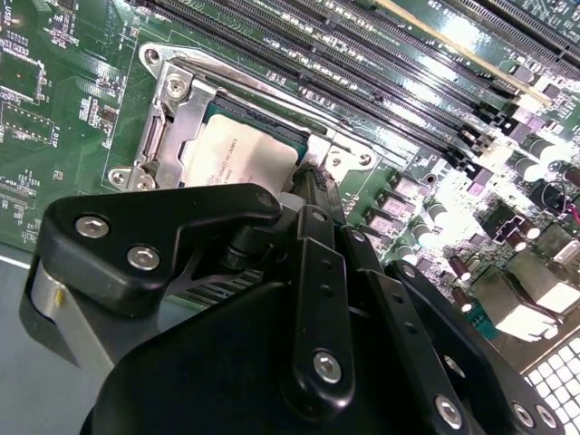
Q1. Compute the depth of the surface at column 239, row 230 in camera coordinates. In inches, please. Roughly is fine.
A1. 4 in

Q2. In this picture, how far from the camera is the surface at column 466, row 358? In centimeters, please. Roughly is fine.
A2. 10 cm

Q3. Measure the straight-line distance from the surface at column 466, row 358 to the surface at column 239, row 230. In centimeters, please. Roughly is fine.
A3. 7 cm

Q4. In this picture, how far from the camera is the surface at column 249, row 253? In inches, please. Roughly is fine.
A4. 4 in

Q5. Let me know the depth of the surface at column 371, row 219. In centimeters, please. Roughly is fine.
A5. 17 cm

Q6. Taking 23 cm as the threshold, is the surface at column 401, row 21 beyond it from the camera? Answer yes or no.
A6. No

